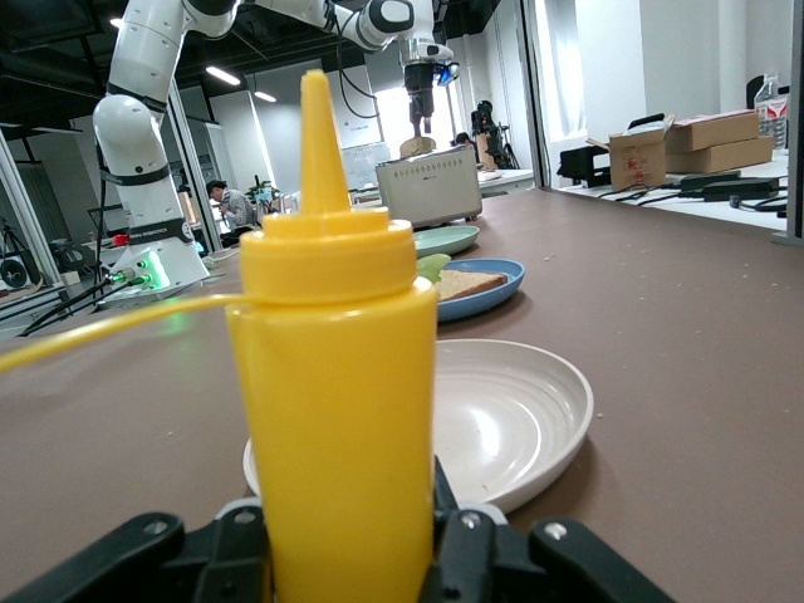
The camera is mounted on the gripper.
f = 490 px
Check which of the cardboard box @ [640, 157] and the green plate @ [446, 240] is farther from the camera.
the cardboard box
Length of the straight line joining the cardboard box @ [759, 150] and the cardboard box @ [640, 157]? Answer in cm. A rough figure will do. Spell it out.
thirty-two centimetres
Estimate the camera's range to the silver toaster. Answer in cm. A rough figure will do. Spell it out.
one hundred twenty-one centimetres
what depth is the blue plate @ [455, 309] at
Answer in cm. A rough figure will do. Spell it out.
forty-nine centimetres
